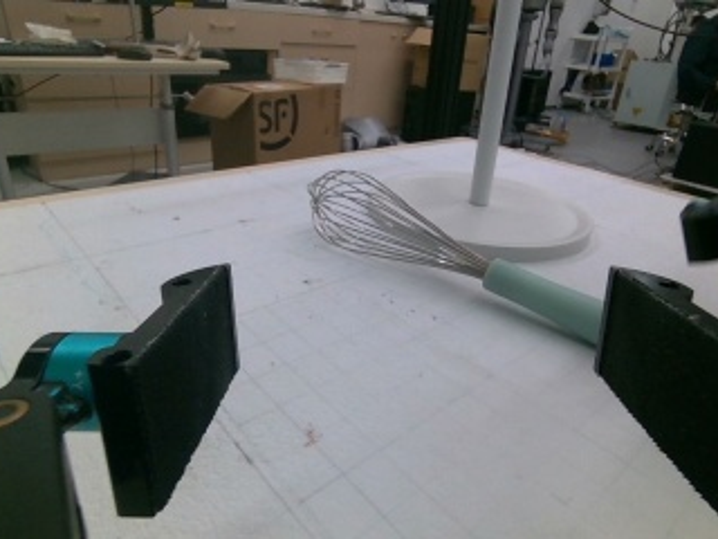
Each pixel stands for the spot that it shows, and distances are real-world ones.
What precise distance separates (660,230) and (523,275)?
0.855 feet

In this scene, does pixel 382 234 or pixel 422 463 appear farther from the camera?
pixel 382 234

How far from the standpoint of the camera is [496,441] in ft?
0.711

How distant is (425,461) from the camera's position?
0.670 ft

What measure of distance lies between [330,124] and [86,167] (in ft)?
4.045

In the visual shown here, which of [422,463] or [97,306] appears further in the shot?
[97,306]

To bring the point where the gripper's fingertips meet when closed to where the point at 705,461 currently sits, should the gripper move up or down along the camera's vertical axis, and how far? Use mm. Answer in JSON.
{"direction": "down", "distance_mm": 23}

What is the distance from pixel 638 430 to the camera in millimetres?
227

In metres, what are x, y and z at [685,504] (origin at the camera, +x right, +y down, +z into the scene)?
(0.132, 0.095, 0.192)

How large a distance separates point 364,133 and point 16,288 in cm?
244.8

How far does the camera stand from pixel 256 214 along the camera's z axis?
44.0 cm

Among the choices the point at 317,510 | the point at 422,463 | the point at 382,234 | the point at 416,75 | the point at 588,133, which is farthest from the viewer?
the point at 588,133

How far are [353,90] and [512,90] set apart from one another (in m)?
1.289

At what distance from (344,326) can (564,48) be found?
5.536 metres

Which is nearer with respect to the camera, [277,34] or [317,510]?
[317,510]

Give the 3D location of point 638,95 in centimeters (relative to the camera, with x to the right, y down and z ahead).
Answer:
(274.0, -170.5, 468.2)

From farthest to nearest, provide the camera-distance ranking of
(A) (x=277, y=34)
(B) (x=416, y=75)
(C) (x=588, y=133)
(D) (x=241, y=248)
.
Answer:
(C) (x=588, y=133) > (B) (x=416, y=75) > (A) (x=277, y=34) > (D) (x=241, y=248)

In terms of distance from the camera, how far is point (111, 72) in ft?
4.688

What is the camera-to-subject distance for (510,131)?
147.17 inches

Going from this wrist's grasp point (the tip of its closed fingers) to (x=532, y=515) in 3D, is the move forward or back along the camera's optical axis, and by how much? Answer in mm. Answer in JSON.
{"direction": "forward", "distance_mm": 71}

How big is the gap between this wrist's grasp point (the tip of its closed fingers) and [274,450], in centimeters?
12.4

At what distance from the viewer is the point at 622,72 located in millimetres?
4865

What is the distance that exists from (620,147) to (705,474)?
451.1 cm

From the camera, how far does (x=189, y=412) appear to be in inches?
3.12

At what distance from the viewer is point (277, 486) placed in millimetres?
189

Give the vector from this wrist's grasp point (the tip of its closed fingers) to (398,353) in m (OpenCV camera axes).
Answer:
(0.009, 0.039, 0.156)

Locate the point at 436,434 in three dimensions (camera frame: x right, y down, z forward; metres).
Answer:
(0.035, 0.074, 0.218)
